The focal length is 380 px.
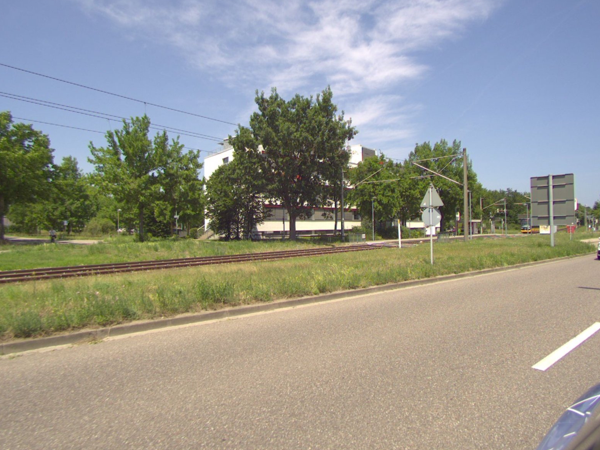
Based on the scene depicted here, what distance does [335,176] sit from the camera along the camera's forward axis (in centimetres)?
3565

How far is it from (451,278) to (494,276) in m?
1.55

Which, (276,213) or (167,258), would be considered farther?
(276,213)

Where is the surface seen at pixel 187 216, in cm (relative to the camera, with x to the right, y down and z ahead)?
(-1453, -98, 4826)

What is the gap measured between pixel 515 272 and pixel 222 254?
15.5 metres

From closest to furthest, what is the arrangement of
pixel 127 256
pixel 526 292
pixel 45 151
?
pixel 526 292
pixel 127 256
pixel 45 151

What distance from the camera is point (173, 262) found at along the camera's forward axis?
17.8 metres

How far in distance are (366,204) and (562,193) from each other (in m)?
22.1

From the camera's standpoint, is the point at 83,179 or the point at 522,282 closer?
the point at 522,282

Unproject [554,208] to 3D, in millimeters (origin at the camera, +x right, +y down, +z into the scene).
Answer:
(16513, -1067, 26048)

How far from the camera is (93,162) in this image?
100 feet

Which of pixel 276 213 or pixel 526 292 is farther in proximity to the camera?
pixel 276 213

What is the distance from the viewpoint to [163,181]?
30.8 metres

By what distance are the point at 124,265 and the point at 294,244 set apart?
1588cm

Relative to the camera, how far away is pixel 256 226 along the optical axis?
45.5 m

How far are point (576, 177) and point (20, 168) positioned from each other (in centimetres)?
4216

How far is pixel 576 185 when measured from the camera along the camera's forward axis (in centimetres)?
2542

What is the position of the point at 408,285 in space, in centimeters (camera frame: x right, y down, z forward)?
(272, 148, 989)

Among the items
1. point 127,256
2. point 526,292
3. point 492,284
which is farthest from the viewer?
point 127,256

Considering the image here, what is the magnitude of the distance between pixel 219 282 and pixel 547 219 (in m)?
25.9

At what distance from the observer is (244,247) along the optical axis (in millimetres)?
25606

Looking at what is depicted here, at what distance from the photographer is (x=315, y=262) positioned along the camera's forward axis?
44.4ft

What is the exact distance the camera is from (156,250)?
849 inches
